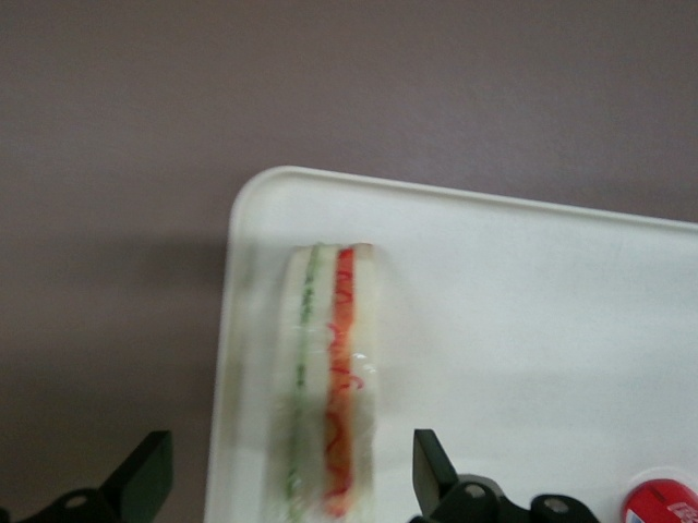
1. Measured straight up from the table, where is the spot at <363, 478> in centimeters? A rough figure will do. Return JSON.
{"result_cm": 8}
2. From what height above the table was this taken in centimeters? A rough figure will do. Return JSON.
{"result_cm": 26}
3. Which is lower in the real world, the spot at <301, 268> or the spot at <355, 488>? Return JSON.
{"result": "spot at <301, 268>"}
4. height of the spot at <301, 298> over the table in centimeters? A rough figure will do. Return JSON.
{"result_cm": 4}
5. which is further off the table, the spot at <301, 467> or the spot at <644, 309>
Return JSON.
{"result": "spot at <301, 467>"}
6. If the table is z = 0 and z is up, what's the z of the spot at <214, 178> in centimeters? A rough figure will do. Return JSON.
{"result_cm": 0}
